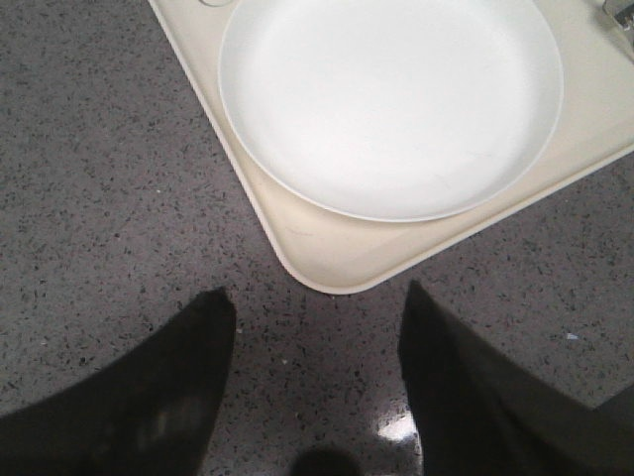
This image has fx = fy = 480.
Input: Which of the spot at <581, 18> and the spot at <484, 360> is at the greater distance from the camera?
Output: the spot at <581, 18>
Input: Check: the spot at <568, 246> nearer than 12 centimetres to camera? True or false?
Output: false
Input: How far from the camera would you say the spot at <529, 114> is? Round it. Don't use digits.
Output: twenty-seven centimetres
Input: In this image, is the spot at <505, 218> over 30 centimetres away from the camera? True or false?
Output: false
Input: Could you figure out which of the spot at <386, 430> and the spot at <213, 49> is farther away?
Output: the spot at <213, 49>
